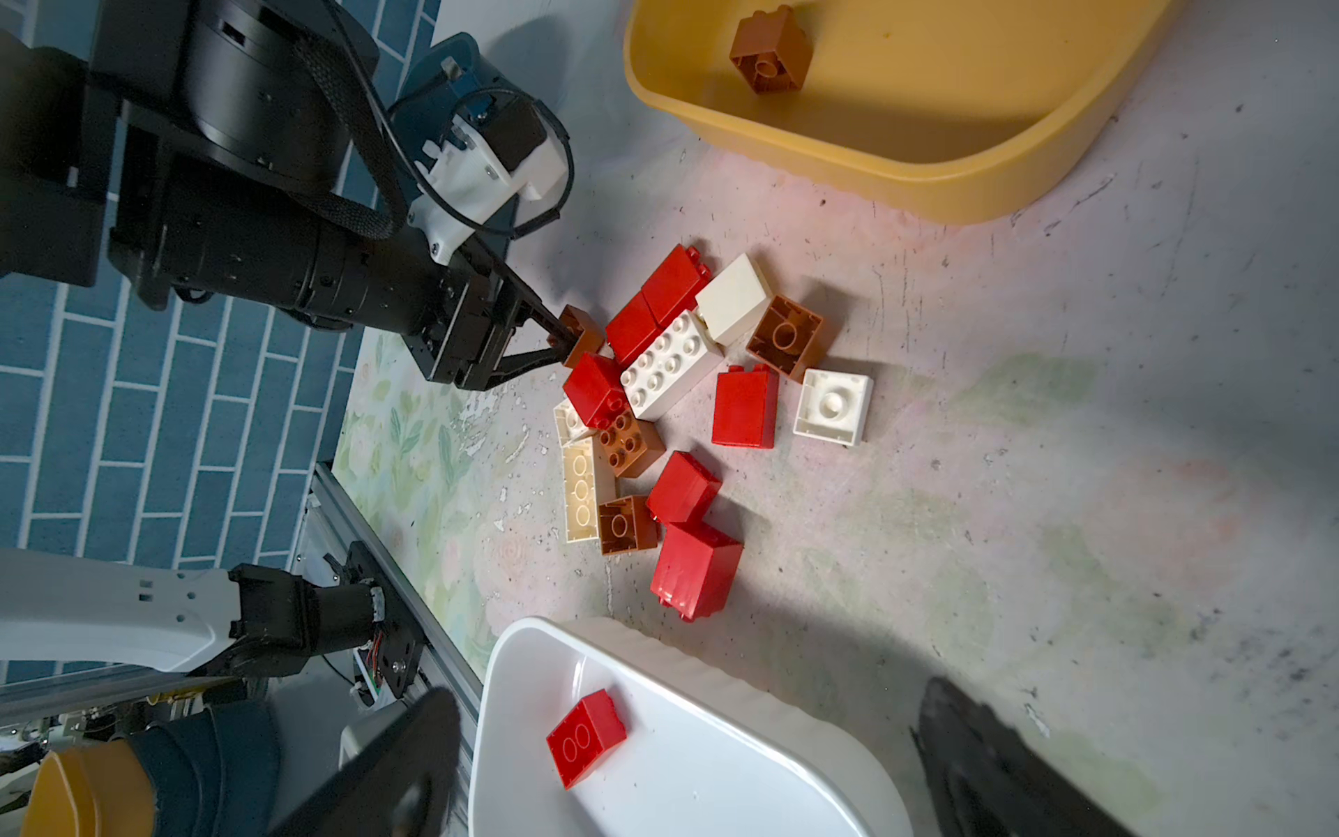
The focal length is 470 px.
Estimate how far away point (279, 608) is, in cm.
42.8
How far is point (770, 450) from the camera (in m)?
0.26
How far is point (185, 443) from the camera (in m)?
0.59
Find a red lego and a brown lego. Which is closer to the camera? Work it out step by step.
Red lego: pixel (588, 734), depth ≈ 29.3 cm
Brown lego: pixel (769, 54), depth ≈ 25.5 cm
Depths: 25.5 < 29.3
Closer to the camera: brown lego
